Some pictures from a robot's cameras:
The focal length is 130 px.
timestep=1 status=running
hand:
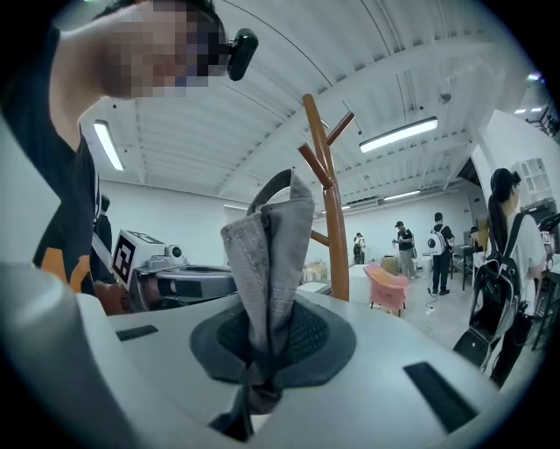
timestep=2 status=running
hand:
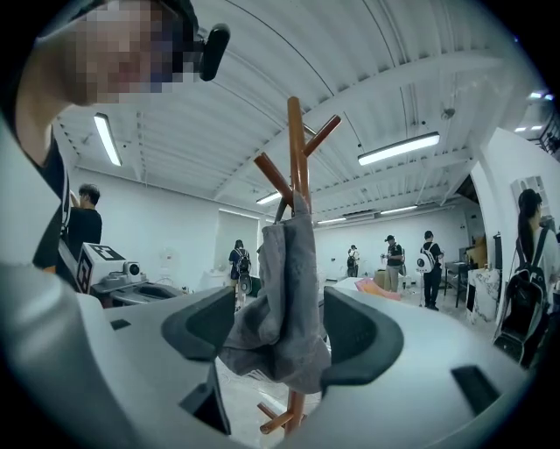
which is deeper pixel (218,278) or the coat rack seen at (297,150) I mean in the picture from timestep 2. Pixel (218,278).
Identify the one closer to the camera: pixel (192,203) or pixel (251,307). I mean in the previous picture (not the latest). Pixel (251,307).
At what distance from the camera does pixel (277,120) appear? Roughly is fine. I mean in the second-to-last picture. Around 1.6 m.
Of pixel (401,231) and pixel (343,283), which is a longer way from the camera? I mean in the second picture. Pixel (401,231).
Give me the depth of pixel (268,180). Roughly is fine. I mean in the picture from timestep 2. Around 2.9 m.
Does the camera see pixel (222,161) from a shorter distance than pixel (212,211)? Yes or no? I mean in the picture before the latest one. Yes.
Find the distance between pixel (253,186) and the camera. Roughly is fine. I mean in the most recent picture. Around 3.1 m.
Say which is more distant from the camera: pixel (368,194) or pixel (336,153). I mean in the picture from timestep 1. Pixel (368,194).
